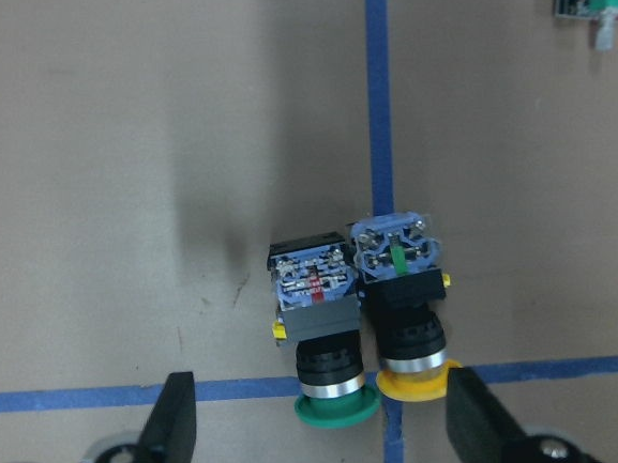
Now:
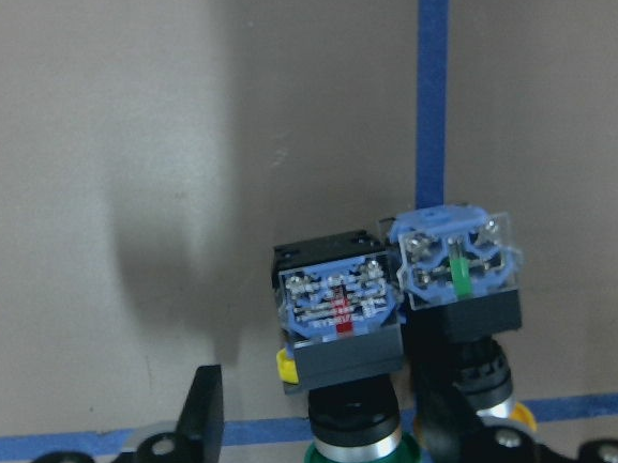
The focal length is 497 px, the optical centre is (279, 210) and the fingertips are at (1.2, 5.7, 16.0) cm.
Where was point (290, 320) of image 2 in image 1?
[279, 291]
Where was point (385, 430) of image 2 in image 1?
[351, 372]
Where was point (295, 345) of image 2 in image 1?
[282, 310]
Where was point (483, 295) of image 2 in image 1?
[416, 273]
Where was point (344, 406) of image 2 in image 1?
[321, 355]
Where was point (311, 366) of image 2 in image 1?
[294, 324]
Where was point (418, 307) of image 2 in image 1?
[369, 282]
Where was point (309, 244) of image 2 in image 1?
[294, 241]
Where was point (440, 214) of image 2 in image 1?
[388, 218]
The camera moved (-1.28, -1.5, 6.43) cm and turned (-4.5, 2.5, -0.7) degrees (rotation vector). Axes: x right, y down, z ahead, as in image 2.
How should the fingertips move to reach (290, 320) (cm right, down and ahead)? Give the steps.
Match in image 1: (279, 291)
Lens distortion: small
With the camera's turn undone = (279, 291) rotated by (4.5, -2.5, 0.7) degrees = (257, 251)
Disparity in y = 251 − 320 = -69 px
Pixels from centre = 251 − 210 = 41 px
Depth = (focal length × move down − pixels from centre × move ahead) / disparity = (497 × (-1.5) − 41 × 6.43) / (-69) = (-745.5 − 263.63) / (-69) = -1009.13 / (-69) = 14.6 cm
Right of the camera = (x − centre x) × depth / focal length = (290 − 279) × 14.6 / 497 = 0.3 cm
Down from the camera = (y − centre y) × depth / focal length = (320 − 210) × 14.6 / 497 = 3.2 cm
Offset = (right, down, depth) − fingertips = (0.3, 3.2, 14.6) − (1.2, 5.7, 16.0) = (-0.9, -2.5, -1.4) cm
If I closed now, would that point be between the fingertips? no
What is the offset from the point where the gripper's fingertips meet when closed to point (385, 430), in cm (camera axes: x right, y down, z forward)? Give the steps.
Match in image 1: (351, 372)
Lens distortion: small
With the camera's turn undone = (351, 372) rotated by (4.5, -2.5, 0.7) degrees = (326, 330)
Disparity in y = 330 − 430 = -100 px
Pixels from centre = 330 − 210 = 120 px
Depth = (focal length × move down − pixels from centre × move ahead) / disparity = (497 × (-1.5) − 120 × 6.43) / (-100) = (-745.5 − 771.6) / (-100) = -1517.1 / (-100) = 15.2 cm
Right of the camera = (x − centre x) × depth / focal length = (385 − 279) × 15.2 / 497 = 3.2 cm
Down from the camera = (y − centre y) × depth / focal length = (430 − 210) × 15.2 / 497 = 6.7 cm
Offset = (right, down, depth) − fingertips = (3.2, 6.7, 15.2) − (1.2, 5.7, 16.0) = (2.0, 1.0, -0.8) cm
If I closed now, would that point be between the fingertips? yes
